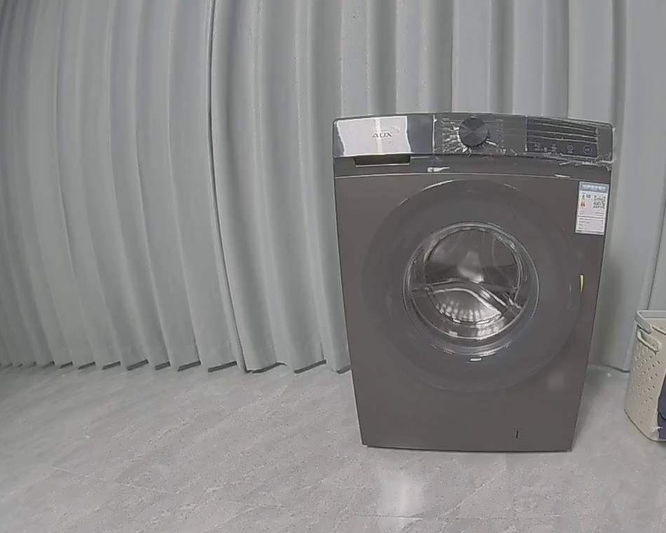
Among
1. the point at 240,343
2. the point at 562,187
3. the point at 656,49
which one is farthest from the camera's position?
the point at 240,343

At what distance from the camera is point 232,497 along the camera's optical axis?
84.5 cm

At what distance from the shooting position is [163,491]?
0.902 metres

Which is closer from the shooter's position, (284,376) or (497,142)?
(497,142)

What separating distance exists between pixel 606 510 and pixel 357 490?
61.7cm

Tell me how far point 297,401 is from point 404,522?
69.4 cm

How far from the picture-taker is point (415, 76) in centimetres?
121.2

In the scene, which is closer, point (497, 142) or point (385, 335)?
point (497, 142)

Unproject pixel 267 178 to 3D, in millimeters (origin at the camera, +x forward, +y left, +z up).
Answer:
(1406, 242, 319)

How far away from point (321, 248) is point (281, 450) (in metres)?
0.709

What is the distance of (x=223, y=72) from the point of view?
4.585 feet

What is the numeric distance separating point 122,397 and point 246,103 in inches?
50.82

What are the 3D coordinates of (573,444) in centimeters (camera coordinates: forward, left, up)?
(78.7, -66.0, -48.6)

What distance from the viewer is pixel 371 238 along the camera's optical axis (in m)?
0.830

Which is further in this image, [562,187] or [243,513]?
[243,513]

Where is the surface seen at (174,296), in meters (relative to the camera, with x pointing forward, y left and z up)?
(1.680, 0.714, -0.107)

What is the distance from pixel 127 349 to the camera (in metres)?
1.845

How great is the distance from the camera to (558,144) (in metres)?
0.650

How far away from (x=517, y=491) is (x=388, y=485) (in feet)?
1.068

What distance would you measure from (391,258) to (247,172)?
885 millimetres

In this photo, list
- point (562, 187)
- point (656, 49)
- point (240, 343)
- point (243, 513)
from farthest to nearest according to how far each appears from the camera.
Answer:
point (240, 343) → point (656, 49) → point (243, 513) → point (562, 187)

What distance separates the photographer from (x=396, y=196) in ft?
2.594

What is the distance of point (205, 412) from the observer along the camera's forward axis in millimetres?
1320
